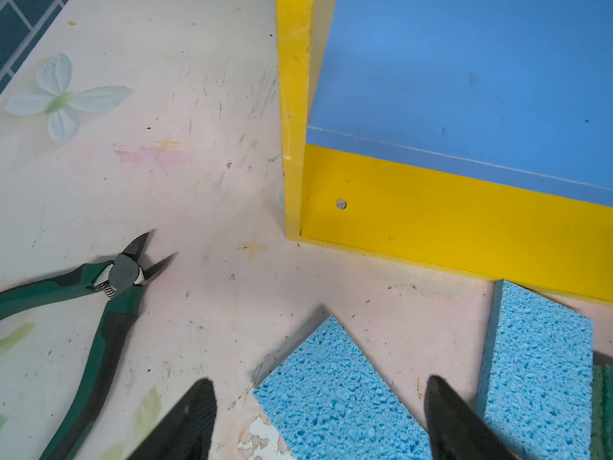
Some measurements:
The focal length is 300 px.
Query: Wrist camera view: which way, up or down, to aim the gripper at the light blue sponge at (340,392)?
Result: Down.
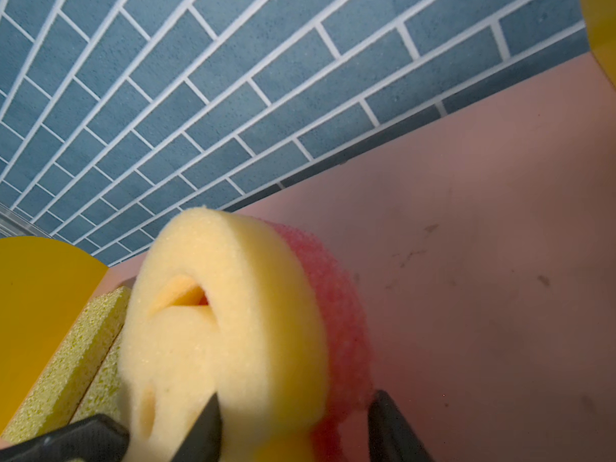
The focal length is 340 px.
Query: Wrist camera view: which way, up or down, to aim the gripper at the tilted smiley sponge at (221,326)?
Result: Up.
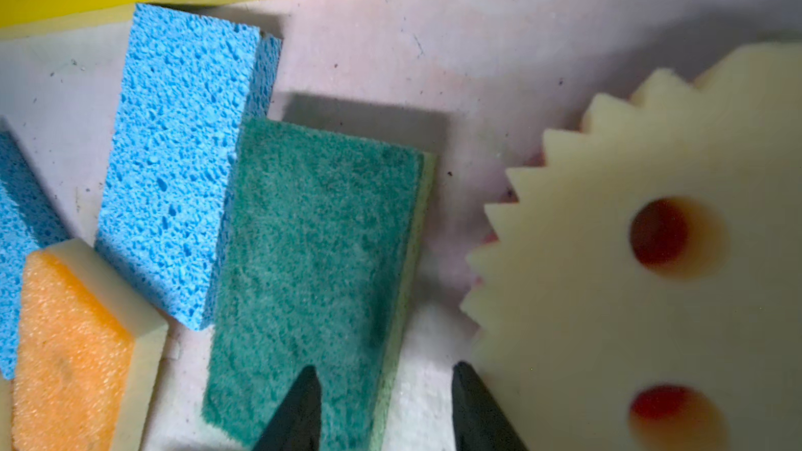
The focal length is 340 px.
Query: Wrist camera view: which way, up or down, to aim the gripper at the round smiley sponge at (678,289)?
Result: Up.
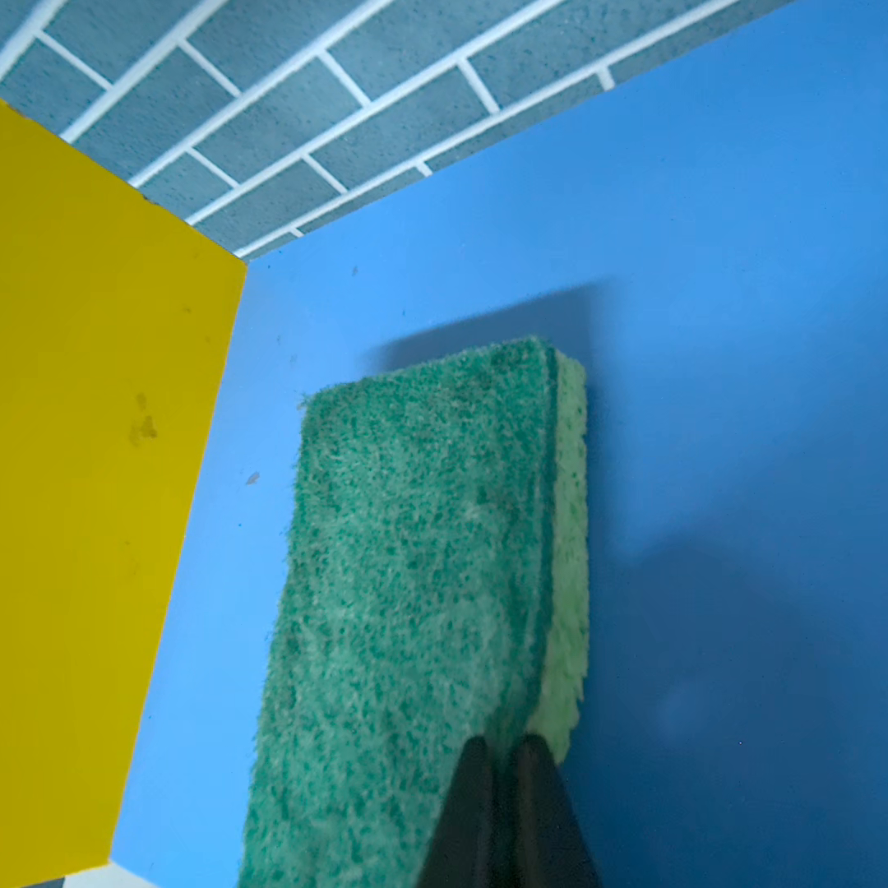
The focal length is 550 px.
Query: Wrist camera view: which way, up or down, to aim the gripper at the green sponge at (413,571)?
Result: Up.
